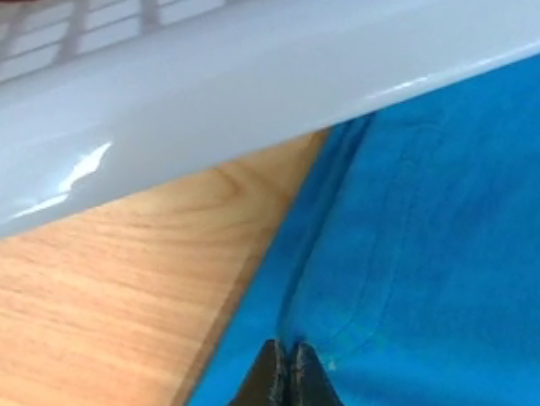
**If I drew a straight line from pixel (247,318) to pixel (249,91), how long would it be?
[A] 124 millimeters [B] 62 millimeters**
A

**Which of the two, pixel (470,39) or pixel (247,318), is further from the camera?
[A] pixel (470,39) [B] pixel (247,318)**
B

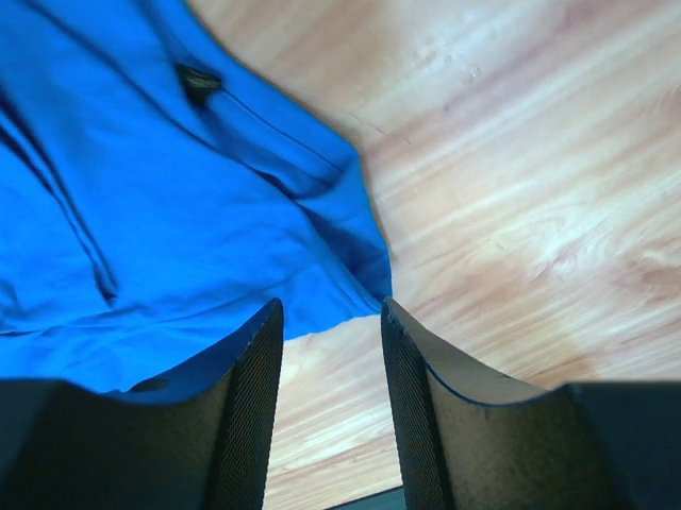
**If I drew a straight line from pixel (517,218) to pixel (140,368), how long would it be?
[A] 246 millimeters [B] 464 millimeters**
A

**Which of the two, pixel (607,245) or pixel (572,115), is further from the camera?
[A] pixel (572,115) [B] pixel (607,245)**
B

